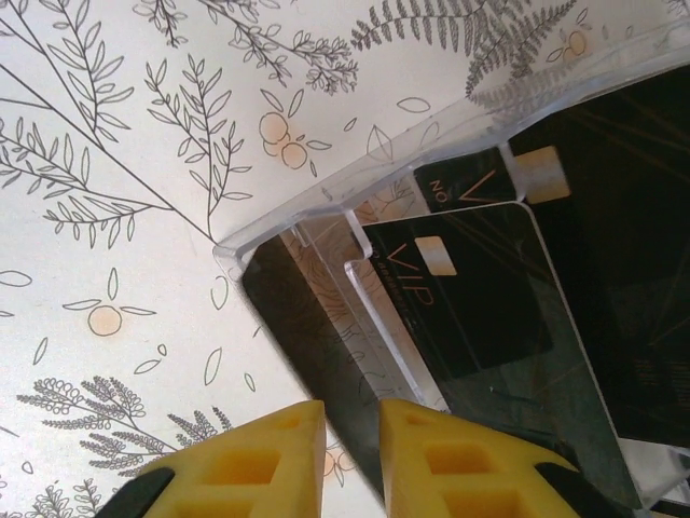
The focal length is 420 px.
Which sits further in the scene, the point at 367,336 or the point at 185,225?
the point at 367,336

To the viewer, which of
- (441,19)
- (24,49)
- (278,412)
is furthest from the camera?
(441,19)

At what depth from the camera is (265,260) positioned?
13.6 centimetres

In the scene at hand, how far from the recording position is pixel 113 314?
12.5 centimetres

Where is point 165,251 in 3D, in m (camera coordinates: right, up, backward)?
(-0.055, 0.002, -0.127)

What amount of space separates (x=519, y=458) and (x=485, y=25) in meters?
0.14

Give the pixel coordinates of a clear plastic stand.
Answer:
(323, 210)

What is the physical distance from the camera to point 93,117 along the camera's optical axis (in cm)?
11.6

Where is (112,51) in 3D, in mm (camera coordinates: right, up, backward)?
(-65, 57, -115)

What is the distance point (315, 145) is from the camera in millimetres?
137

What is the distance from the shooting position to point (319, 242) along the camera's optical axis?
0.14m

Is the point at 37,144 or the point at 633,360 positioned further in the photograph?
the point at 37,144

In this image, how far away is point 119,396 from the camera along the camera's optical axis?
129 mm

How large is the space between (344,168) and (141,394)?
9.7cm

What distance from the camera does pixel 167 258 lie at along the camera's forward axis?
0.13 meters

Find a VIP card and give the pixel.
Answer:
(474, 302)

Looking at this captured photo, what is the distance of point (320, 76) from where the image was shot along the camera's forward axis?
0.13 metres
